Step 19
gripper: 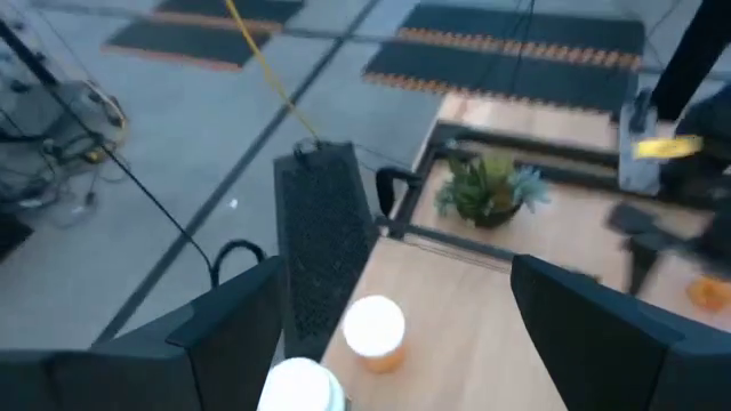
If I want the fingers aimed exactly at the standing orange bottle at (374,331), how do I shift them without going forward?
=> Left by 0.7 cm; down by 11.8 cm
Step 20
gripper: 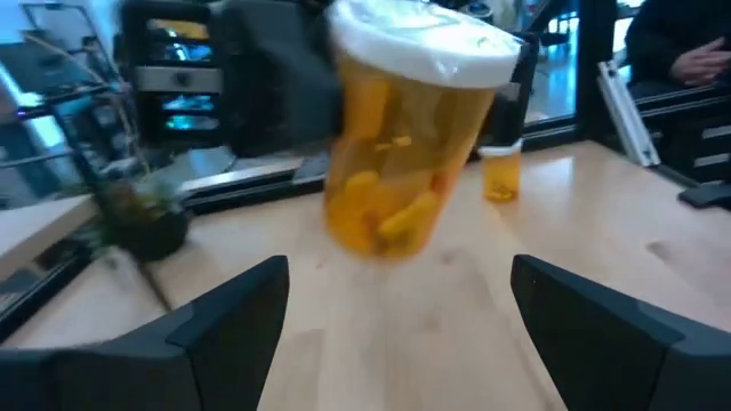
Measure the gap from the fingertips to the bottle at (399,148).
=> 3.7 cm
